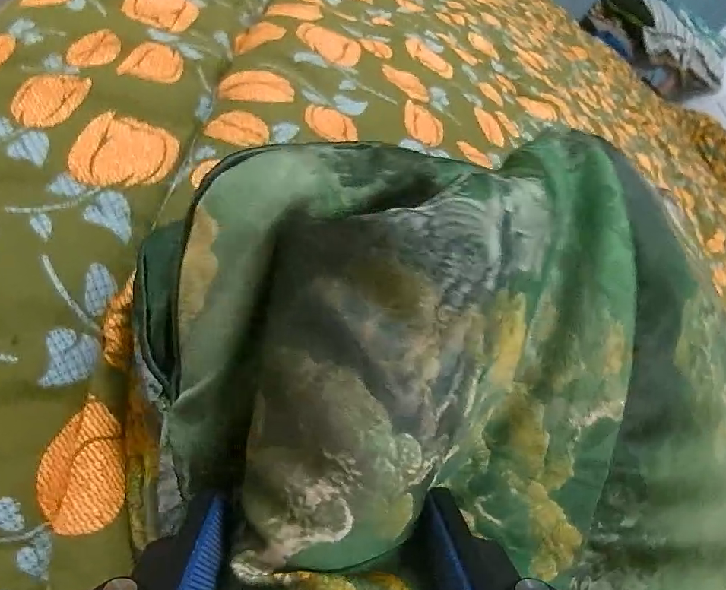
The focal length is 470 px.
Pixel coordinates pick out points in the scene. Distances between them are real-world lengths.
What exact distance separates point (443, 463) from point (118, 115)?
18.9cm

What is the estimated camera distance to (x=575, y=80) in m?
0.652

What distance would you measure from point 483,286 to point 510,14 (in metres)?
0.842

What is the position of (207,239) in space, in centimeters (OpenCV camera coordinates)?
(-3.3, -1.3, 9.8)

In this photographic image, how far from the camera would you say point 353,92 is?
0.267 meters

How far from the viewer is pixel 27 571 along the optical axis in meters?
0.084

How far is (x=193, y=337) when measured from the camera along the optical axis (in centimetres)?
9.9

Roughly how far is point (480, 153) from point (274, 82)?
0.148 meters

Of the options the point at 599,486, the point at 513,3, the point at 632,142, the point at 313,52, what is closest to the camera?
the point at 599,486

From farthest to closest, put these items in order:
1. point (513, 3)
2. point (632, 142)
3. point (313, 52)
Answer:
point (513, 3) > point (632, 142) > point (313, 52)

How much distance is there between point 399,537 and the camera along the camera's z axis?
8.8cm

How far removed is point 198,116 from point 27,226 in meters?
0.099

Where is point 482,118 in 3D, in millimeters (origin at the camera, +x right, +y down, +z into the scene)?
(95, -142, 346)

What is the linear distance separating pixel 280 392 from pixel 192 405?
2.5 cm

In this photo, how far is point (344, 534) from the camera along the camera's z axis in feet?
0.271

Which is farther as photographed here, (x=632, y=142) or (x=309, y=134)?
(x=632, y=142)

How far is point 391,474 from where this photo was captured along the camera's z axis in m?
0.085

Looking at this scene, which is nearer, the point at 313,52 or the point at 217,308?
the point at 217,308

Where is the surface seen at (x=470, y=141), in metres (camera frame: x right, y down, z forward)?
(0.076, -0.109, 0.313)

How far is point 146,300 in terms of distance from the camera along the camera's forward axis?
0.386 ft

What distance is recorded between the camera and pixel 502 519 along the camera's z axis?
0.104 m

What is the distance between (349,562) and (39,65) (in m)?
0.239
